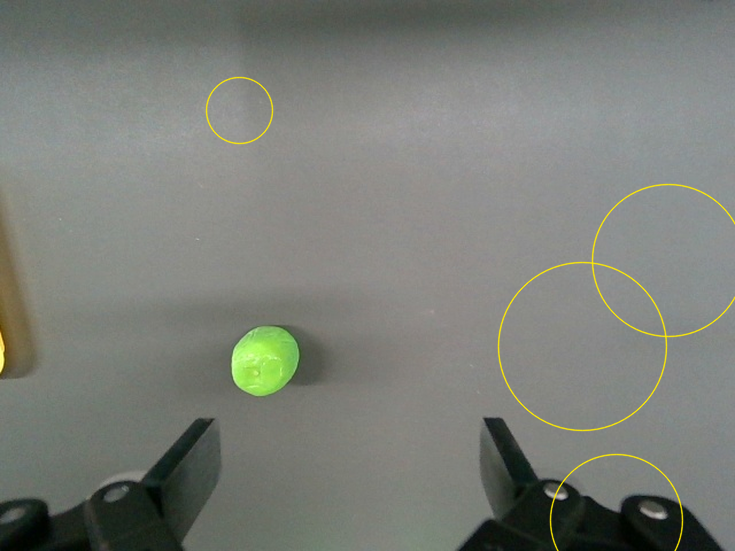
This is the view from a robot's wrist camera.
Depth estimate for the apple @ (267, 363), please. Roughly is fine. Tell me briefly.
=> The apple @ (267, 363) appears at a camera distance of 49 cm.
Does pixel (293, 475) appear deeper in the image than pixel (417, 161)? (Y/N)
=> Y
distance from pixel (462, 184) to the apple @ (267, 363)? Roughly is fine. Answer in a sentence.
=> A string stretched from pixel (462, 184) to the apple @ (267, 363) would measure 30 cm.
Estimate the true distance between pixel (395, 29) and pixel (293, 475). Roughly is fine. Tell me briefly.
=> distance from pixel (395, 29) to pixel (293, 475) is roughly 56 cm
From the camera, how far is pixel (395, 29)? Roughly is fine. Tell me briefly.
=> The camera depth at pixel (395, 29) is 47 cm.
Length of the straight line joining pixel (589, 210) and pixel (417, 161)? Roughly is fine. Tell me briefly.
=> Pixel (589, 210) and pixel (417, 161) are 21 cm apart.
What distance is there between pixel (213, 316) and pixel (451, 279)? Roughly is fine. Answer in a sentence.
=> The direct distance between pixel (213, 316) and pixel (451, 279) works out to 29 cm.
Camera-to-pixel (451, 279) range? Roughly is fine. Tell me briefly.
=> The camera depth at pixel (451, 279) is 53 cm.
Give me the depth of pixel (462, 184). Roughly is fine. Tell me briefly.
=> Pixel (462, 184) appears at a camera distance of 51 cm.
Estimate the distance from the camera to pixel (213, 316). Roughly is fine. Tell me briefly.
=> Pixel (213, 316) is at a depth of 55 cm.
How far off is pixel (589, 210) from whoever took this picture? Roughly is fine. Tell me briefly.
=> The z-distance from the camera to pixel (589, 210) is 51 cm.
